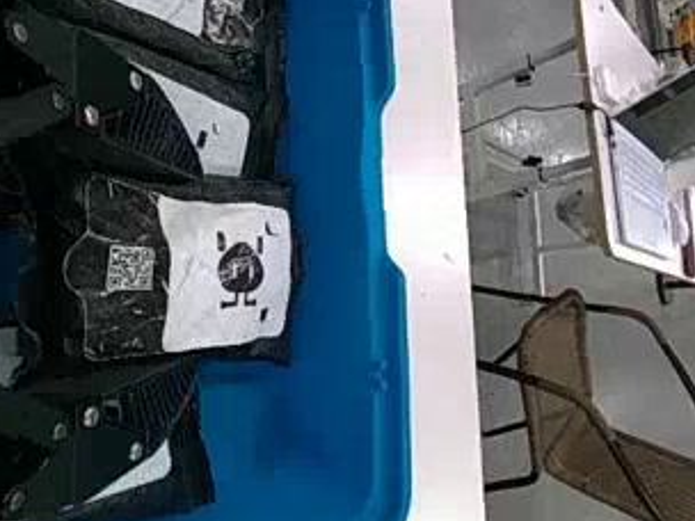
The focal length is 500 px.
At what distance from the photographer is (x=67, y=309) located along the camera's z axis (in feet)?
0.460

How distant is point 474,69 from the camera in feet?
6.764

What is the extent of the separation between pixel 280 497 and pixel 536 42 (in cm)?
281.0

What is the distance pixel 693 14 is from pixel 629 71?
516.3 centimetres

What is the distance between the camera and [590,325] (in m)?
2.783

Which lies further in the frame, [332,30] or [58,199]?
[332,30]

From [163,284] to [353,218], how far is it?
9.6cm

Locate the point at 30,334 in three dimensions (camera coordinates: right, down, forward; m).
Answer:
(-0.091, 0.021, 0.144)

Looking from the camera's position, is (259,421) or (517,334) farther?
(517,334)

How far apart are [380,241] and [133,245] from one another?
0.107 meters

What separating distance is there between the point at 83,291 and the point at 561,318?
140.6cm

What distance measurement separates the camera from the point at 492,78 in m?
1.139

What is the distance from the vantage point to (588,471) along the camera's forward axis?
3.900 feet

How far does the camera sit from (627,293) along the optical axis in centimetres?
320.0

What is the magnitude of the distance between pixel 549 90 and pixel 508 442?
1774 mm

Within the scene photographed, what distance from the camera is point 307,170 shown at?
253 millimetres

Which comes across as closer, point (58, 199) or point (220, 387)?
point (58, 199)

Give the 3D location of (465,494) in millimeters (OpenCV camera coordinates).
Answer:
(86, 171, 357)

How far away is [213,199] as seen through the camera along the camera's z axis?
18.4 centimetres

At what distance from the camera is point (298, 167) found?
0.845 feet

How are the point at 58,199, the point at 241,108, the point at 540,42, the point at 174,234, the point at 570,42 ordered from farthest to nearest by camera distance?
1. the point at 540,42
2. the point at 570,42
3. the point at 241,108
4. the point at 174,234
5. the point at 58,199

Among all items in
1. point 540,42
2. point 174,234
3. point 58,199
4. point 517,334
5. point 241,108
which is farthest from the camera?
point 540,42

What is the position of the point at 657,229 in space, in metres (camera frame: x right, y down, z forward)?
(0.665, -0.066, 1.037)
